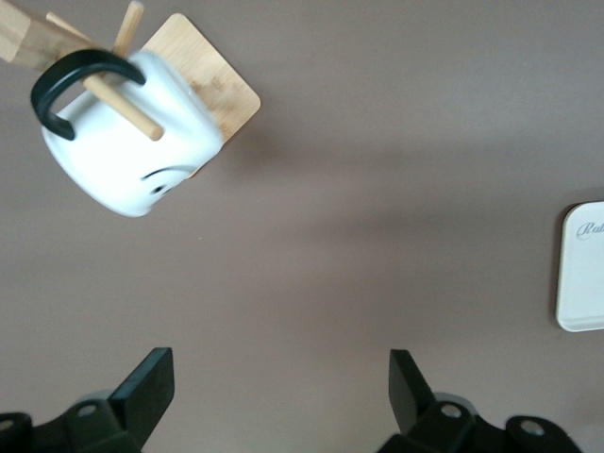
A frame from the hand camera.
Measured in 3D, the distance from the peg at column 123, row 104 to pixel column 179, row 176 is 6 centimeters.
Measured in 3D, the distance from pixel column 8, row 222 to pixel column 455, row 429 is 65 centimeters.
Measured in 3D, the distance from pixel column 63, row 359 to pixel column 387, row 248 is 55 centimeters.
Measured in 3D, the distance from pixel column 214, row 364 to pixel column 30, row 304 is 30 centimeters.
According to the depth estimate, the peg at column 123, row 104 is 20 centimeters from the camera.
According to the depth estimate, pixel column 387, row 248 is 57 centimeters from the camera.
